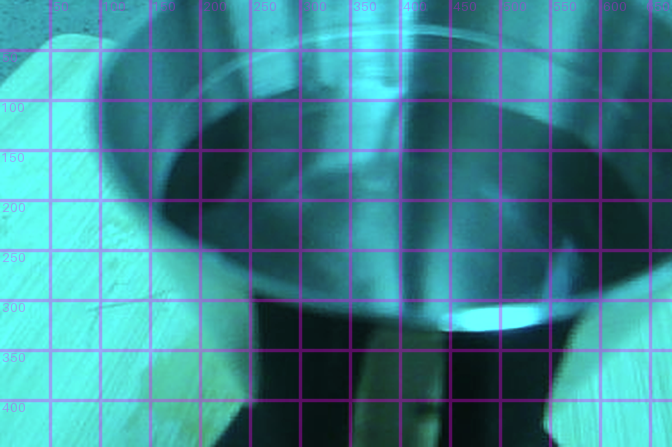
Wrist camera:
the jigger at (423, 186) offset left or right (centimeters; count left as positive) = -0.4
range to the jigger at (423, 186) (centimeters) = 8.7
